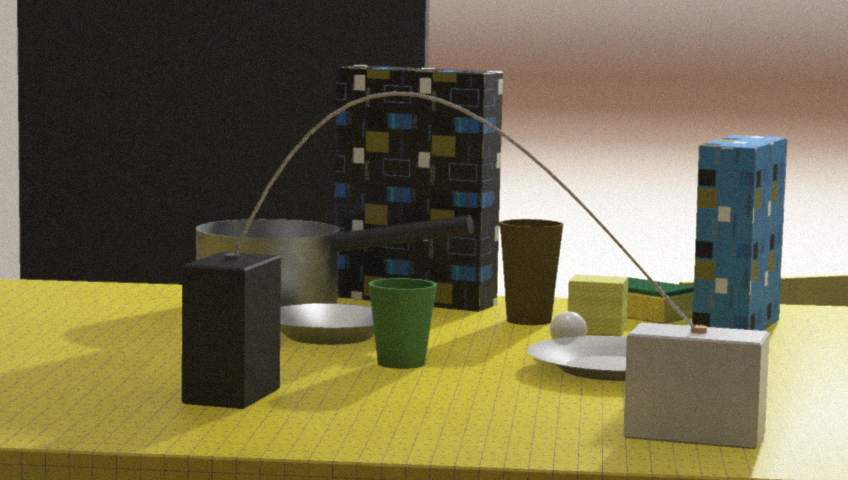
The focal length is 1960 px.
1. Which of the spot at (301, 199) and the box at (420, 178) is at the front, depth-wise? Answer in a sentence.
The box at (420, 178) is nearer.
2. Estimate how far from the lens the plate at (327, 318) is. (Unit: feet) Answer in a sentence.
I'd say 7.2 feet.
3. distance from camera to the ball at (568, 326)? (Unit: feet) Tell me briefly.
About 6.9 feet.
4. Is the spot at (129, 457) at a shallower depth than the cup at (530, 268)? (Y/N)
Y
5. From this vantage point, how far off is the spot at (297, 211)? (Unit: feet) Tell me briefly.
Estimated at 13.3 feet.
